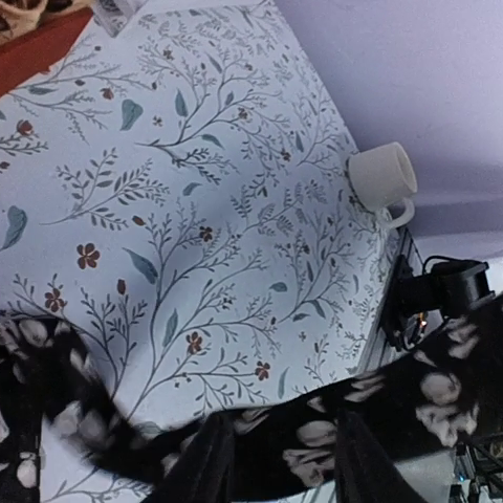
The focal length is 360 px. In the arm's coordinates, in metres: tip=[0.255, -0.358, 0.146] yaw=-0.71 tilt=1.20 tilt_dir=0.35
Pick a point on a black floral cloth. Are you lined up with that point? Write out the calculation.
Black floral cloth: at (28, 366)
Spot straight below the gripper: (101, 411)
Gap right in the image ~ -0.047 m
Gap up in the image ~ 0.015 m
Image right, in the arm's axes = (cos(yaw), sin(yaw)) = (cos(-0.71), sin(-0.71)) = (0.758, -0.652)
Image up, in the arm's axes = (-sin(yaw), cos(yaw)) = (0.652, 0.758)
Move = gap right * image right + gap up * image up = -0.047 * (0.758, -0.652) + 0.015 * (0.652, 0.758) = (-0.026, 0.042) m
Goal = tip + move = (0.255, -0.358) + (-0.026, 0.042) = (0.229, -0.316) m
Length of the move = sqrt((-0.026)**2 + 0.042**2) = 0.049 m
Lined up (within 0.02 m)? 0.049 >= 0.02, so no
